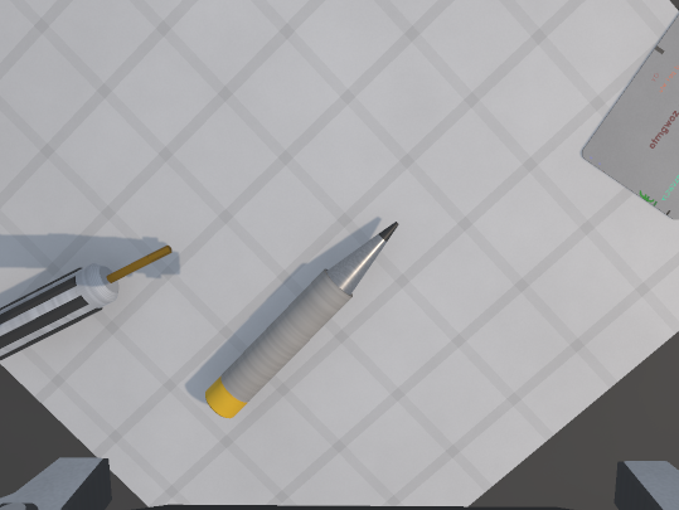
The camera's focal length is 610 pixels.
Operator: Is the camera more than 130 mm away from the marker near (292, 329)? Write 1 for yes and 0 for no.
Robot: 1
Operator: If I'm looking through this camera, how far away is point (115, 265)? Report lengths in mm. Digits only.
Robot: 286
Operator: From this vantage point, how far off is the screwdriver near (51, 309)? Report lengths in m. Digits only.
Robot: 0.270
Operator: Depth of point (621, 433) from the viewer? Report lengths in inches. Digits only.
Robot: 11.1
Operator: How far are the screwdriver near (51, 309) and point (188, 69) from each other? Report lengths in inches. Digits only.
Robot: 4.8
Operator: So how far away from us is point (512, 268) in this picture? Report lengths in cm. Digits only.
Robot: 27.4
